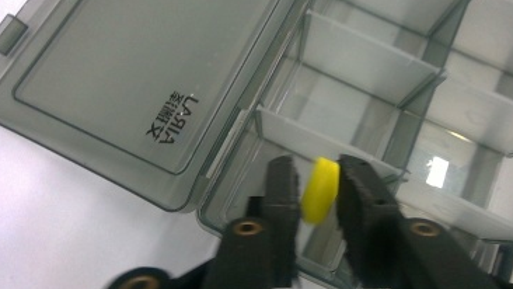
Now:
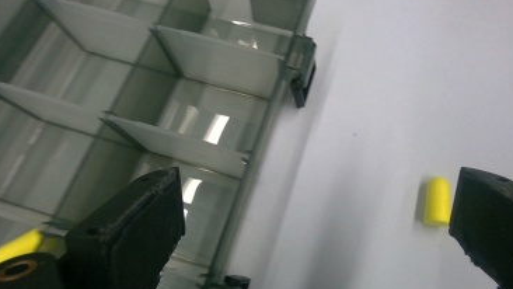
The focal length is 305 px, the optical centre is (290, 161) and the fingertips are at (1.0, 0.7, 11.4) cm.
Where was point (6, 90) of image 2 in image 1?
[331, 26]
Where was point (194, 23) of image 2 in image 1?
out of view
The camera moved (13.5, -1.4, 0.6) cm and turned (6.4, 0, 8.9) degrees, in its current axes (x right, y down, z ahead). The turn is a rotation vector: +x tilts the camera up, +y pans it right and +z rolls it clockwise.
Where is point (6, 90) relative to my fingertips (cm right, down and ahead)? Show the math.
Match in image 1: (331, 26)
Lens distortion: small
With the camera's turn undone = (331, 26) rotated by (-6.4, 0, -8.9) degrees = (311, 60)
Disparity in x = 311 - 6 = 305 px
Pixels from centre = 311 - 290 = 21 px
Depth = (focal length · move right - pixels from centre · move ahead) / disparity = (305 · 13.5 - 21 · 0.6) / 305 = (4117.5 - 12.6) / 305 = 4104.9 / 305 = 13.5 cm
Right of the camera = (x - centre x) · depth / focal length = (6 - 290) · 13.5 / 305 = -12.6 cm
Down from the camera = (y - centre y) · depth / focal length = (90 - 161) · 13.5 / 305 = -3.1 cm
Offset = (right, down, depth) - fingertips = (-12.6, -3.1, 13.5) - (1.0, 0.7, 11.4) = (-13.6, -3.8, 2.1) cm
Between the fingers? no
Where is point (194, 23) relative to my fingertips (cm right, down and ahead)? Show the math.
Match in image 1: out of view, so can't triangulate
Depth by eye ≈ 17.6 cm
Right of the camera = (x - centre x) · depth / focal length = (194 - 290) · 17.6 / 305 = -5.5 cm
Down from the camera = (y - centre y) · depth / focal length = (23 - 161) · 17.6 / 305 = -8.0 cm
Offset = (right, down, depth) - fingertips = (-5.5, -8.0, 17.6) - (1.0, 0.7, 11.4) = (-6.5, -8.7, 6.2) cm
Between the fingers? no
